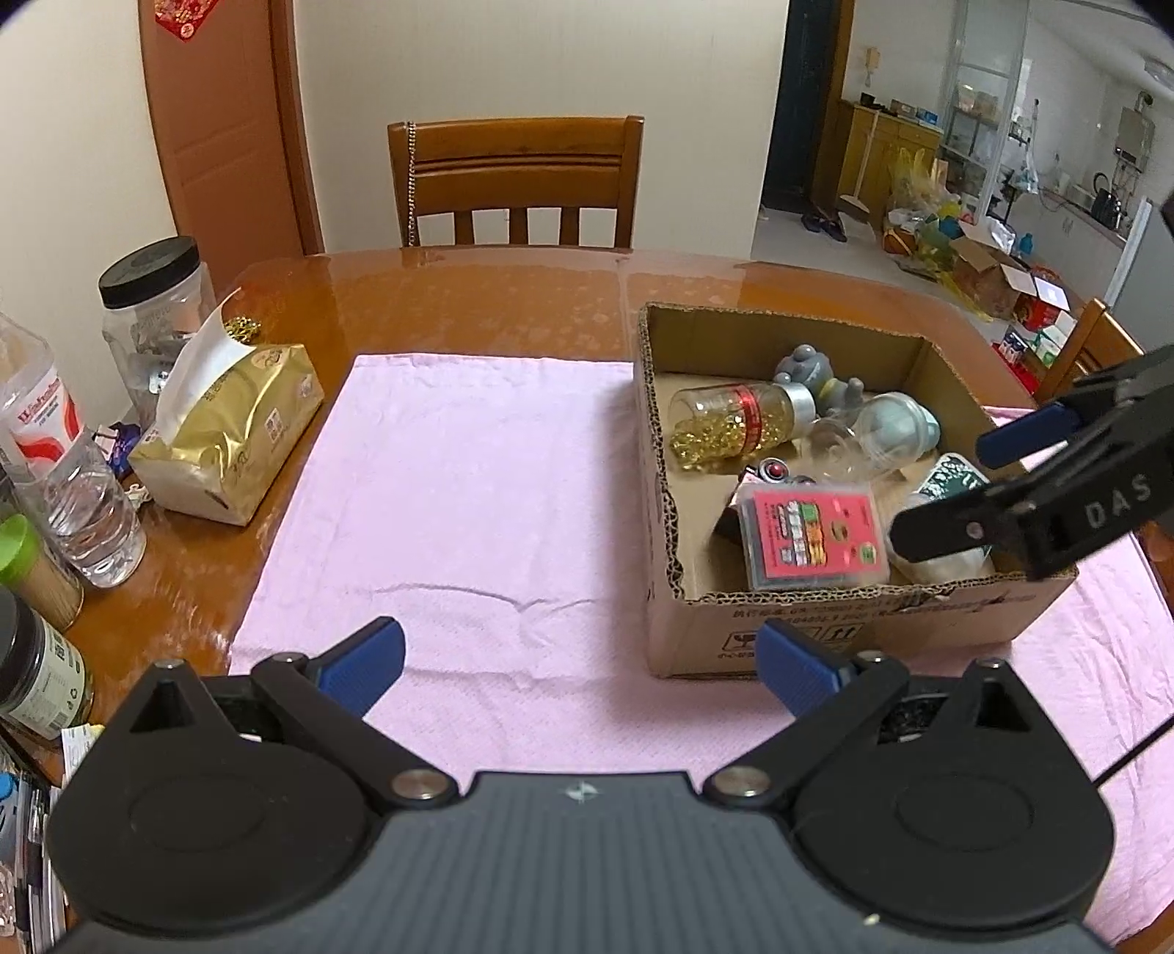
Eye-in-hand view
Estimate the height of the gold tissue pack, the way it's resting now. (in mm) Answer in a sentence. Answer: The gold tissue pack rises 89 millimetres from the tabletop.
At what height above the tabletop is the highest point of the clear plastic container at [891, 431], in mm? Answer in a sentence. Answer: Measured up from the tabletop, the highest point of the clear plastic container at [891, 431] is at 66 millimetres.
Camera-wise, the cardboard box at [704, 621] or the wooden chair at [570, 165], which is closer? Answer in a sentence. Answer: Comparing the cardboard box at [704, 621] with the wooden chair at [570, 165], the nearer to the camera is the cardboard box.
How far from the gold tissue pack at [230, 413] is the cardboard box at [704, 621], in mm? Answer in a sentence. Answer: Taking depth into account, the cardboard box at [704, 621] and the gold tissue pack at [230, 413] are 307 millimetres apart.
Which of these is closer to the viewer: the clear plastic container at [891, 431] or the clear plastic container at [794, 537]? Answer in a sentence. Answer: In the depth comparison of the clear plastic container at [891, 431] and the clear plastic container at [794, 537], the closer one is the clear plastic container at [794, 537].
